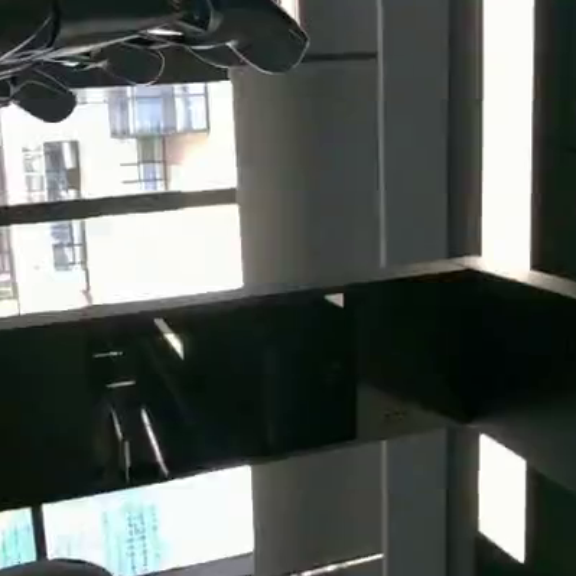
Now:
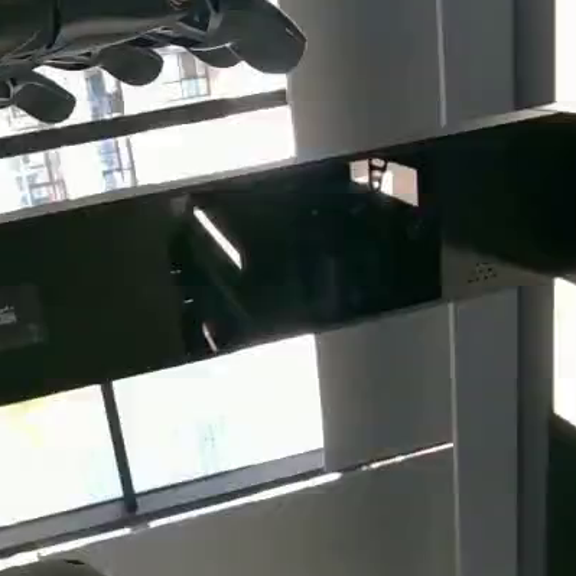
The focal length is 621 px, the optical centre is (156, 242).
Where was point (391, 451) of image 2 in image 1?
[324, 560]
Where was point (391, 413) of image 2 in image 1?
[324, 521]
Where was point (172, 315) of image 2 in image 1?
[86, 441]
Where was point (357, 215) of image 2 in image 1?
[280, 353]
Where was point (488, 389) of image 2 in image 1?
[419, 501]
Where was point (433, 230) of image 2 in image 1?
[351, 370]
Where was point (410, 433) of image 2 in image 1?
[341, 544]
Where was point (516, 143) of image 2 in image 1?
[433, 293]
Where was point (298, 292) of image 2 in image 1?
[218, 426]
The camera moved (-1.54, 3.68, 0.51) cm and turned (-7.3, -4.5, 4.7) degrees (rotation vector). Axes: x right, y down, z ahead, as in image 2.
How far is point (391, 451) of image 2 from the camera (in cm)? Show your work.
Match in image 1: (324, 560)
Lens distortion: small
With the camera's turn undone = (324, 560) rotated by (7.3, 4.5, -4.7) degrees = (389, 456)
Shift in y = 456 − 451 = 5 px, too small to triangulate
Estimated depth ≈ 258.9 cm
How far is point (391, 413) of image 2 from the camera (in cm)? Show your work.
Match in image 1: (324, 521)
Lens distortion: small
With the camera's turn undone = (324, 521) rotated by (7.3, 4.5, -4.7) degrees = (387, 420)
Shift in y = 420 − 413 = 7 px, too small to triangulate
Estimated depth ≈ 253.5 cm
